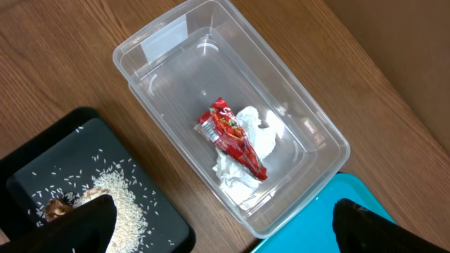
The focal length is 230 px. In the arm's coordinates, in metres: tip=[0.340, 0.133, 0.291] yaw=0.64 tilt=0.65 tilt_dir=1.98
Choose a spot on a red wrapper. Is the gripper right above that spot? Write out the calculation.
Red wrapper: pixel (219, 127)
Going straight down, the gripper lands at: (194, 177)
Offset right in the picture ≈ 0.033 m
Offset up in the picture ≈ 0.076 m
Picture right, in the arm's axes = (cos(yaw), sin(yaw)) = (cos(0.64), sin(0.64)) = (0.802, 0.597)
Picture up, in the arm's axes = (-sin(yaw), cos(yaw)) = (-0.597, 0.802)
Move = offset right * picture right + offset up * picture up = 0.033 * (0.802, 0.597) + 0.076 * (-0.597, 0.802) = (-0.019, 0.081) m
New position = tip + move = (0.340, 0.133) + (-0.019, 0.081) = (0.321, 0.214) m
Distance to move = sqrt((-0.019)^2 + 0.081^2) = 0.083 m
Lined up (within 0.02 m)? 0.083 >= 0.02, so no
